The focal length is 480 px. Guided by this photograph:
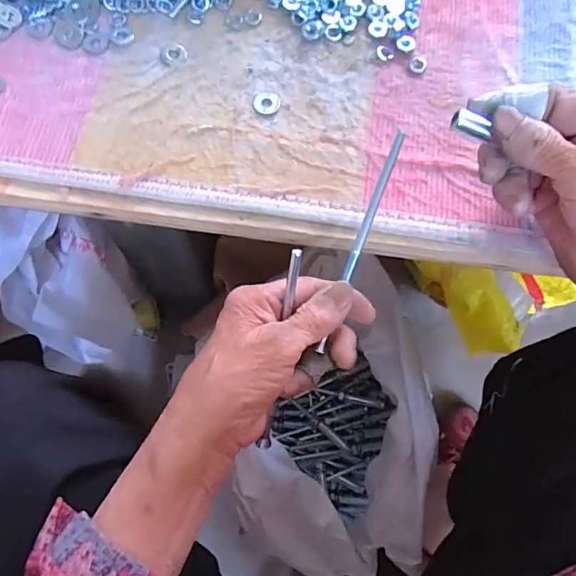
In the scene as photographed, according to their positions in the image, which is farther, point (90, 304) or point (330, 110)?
point (90, 304)

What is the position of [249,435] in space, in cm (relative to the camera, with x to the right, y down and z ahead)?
(-2.2, 8.6, 28.1)

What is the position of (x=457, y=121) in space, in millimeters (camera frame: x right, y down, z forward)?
(95, -94, 273)

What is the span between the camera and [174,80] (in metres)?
0.361

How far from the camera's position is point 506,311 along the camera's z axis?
61.4 centimetres

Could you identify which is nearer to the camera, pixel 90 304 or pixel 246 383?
pixel 246 383

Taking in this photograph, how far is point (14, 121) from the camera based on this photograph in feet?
1.121

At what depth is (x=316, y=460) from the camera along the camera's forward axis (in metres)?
0.608

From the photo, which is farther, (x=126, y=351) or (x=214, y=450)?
(x=126, y=351)

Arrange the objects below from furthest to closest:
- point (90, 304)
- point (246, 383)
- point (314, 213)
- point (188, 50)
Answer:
point (90, 304) > point (188, 50) > point (314, 213) > point (246, 383)

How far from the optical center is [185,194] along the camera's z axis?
12.78 inches

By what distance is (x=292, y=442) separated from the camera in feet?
2.024

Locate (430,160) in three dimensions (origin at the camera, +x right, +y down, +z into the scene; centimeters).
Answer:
(10.0, -9.0, 33.9)

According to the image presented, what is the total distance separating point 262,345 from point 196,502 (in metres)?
0.096

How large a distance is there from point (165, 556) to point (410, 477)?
11.17 inches

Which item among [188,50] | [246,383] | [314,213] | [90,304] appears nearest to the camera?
[246,383]

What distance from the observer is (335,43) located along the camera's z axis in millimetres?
372

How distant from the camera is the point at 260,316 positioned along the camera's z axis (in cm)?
28.1

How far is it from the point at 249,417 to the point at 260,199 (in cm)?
14.3

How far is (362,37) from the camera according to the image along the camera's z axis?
375 mm

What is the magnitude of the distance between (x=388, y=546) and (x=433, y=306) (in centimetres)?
42.7

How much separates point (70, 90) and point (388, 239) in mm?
253
